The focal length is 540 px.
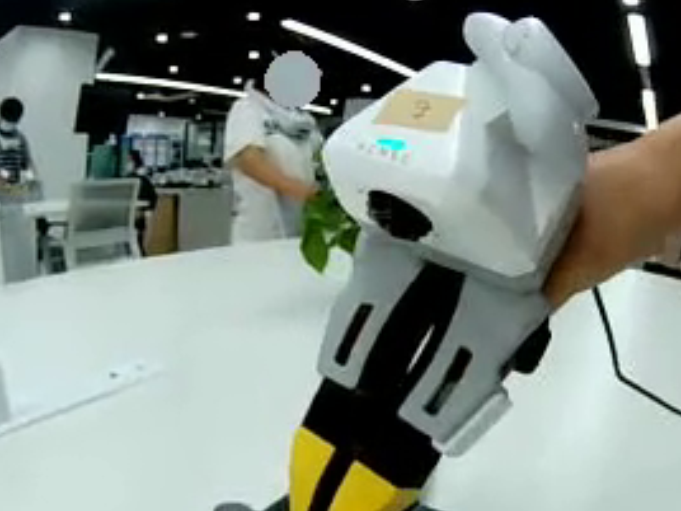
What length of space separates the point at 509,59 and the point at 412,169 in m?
0.04

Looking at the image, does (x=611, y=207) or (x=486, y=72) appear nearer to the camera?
(x=486, y=72)

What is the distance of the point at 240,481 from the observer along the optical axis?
1.156 feet

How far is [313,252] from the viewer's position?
81.5 centimetres

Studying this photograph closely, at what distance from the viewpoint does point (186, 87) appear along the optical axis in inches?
240.72

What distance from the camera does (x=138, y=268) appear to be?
45.23 inches

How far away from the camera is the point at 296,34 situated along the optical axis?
18.665 ft

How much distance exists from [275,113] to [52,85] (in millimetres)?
4569

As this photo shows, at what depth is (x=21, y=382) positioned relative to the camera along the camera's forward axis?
19.48 inches

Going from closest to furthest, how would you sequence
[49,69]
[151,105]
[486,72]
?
[486,72]
[49,69]
[151,105]

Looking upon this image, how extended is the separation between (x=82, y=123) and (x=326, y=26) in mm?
2881

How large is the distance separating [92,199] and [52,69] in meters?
3.13

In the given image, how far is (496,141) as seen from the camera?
0.461 ft

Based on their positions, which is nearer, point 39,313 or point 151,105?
point 39,313

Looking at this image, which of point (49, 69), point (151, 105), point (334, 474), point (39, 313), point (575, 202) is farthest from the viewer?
point (151, 105)

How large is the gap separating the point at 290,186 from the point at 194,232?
11.342ft

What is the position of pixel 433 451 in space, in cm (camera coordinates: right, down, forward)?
(3.2, 6.9, 17.9)

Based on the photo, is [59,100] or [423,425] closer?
[423,425]

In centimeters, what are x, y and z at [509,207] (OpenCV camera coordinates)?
(4.6, -1.4, 14.4)

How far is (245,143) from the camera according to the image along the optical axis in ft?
5.38

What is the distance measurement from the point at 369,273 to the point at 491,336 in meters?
0.06

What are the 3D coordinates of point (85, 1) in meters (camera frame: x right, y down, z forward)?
(-2.580, -2.654, 4.552)

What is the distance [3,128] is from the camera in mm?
3564
